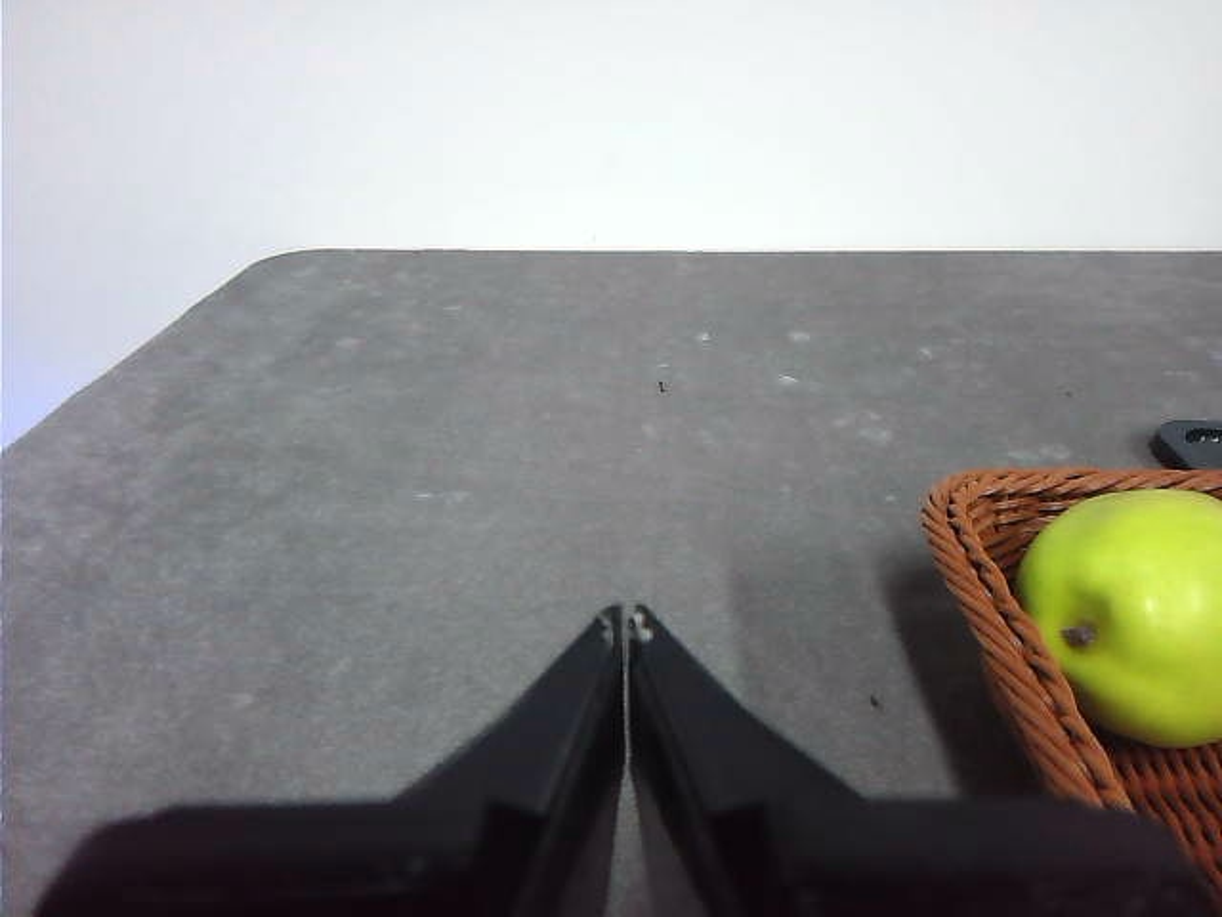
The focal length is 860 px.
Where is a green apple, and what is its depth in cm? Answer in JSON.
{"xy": [1121, 577], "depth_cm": 23.4}
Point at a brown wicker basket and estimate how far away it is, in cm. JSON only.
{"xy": [982, 520], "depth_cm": 29.2}
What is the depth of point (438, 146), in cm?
71.6
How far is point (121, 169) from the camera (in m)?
0.73
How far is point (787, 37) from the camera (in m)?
0.67
